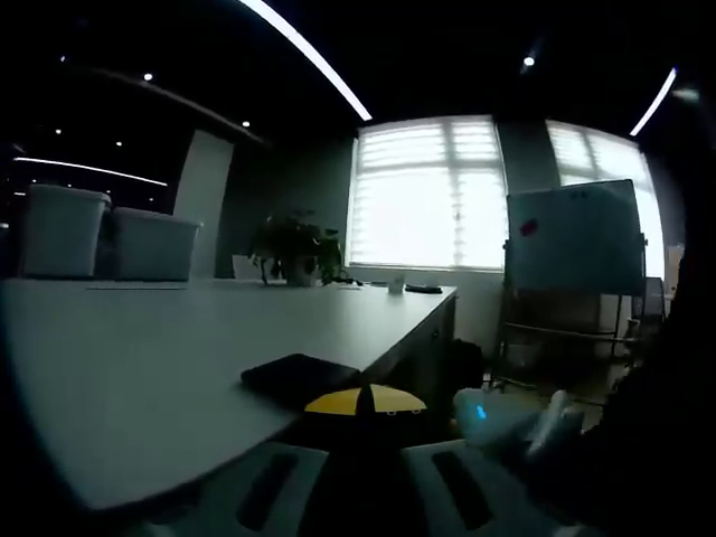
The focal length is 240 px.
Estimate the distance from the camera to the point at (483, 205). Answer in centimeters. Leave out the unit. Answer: 189
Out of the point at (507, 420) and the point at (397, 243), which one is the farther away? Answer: point at (397, 243)
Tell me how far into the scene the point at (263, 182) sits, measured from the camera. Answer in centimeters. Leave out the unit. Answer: 287
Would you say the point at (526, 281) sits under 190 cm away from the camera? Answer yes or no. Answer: yes
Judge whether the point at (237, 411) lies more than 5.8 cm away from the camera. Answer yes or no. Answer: yes
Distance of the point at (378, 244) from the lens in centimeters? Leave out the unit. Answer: 231
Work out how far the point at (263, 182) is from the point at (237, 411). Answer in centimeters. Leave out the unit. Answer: 335
